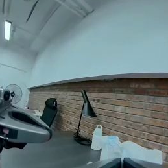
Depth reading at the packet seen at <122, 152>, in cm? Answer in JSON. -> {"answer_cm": 9.1}
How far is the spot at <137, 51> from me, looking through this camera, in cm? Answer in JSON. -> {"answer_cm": 74.7}
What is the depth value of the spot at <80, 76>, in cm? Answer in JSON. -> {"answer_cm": 126.9}
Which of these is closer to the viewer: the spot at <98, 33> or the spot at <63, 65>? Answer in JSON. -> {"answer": "spot at <98, 33>"}
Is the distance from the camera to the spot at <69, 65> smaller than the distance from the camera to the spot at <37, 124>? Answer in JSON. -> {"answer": false}
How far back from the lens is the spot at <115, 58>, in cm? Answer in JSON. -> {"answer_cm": 91.0}
